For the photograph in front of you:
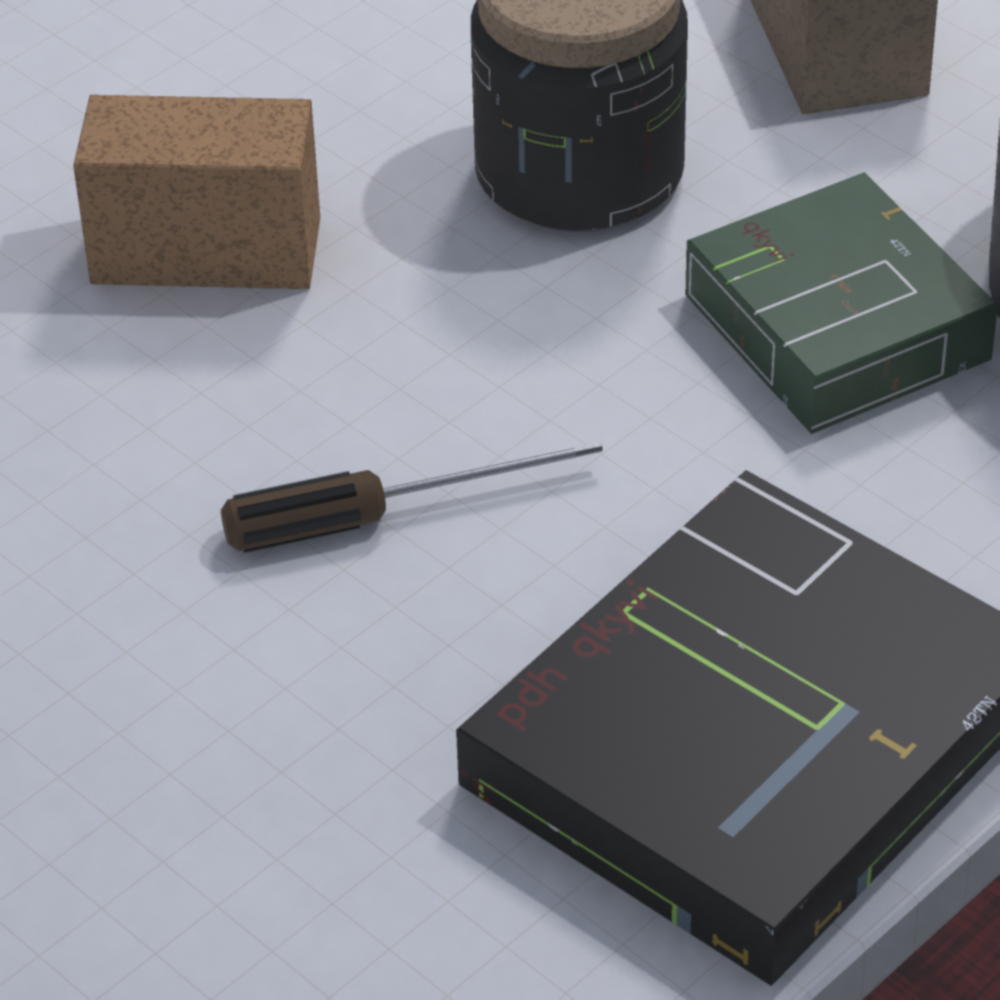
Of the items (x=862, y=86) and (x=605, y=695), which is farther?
(x=862, y=86)

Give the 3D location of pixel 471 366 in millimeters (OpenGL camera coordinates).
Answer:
(-11, 49, -1222)

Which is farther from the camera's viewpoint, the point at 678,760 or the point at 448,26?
the point at 448,26

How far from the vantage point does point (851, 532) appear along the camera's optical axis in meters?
1.117

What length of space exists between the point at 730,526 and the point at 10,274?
0.317 m

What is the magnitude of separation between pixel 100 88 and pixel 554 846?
17.22 inches

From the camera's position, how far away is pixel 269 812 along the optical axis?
1.073 m

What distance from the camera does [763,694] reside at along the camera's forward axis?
1.066 meters

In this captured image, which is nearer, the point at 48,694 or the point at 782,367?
the point at 48,694

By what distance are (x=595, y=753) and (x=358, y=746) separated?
0.088 m

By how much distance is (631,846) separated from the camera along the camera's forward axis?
102.8 centimetres

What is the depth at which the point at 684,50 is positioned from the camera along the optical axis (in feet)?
4.079

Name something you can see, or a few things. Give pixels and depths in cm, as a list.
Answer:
- screwdriver [340, 502]: 115.0 cm

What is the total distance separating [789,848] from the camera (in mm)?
1021

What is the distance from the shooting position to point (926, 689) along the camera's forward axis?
1.066 m

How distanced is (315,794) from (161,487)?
0.511 ft

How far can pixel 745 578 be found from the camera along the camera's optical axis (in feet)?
3.619

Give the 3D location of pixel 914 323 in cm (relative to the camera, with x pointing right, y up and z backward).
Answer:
(15.0, 6.4, -119.1)
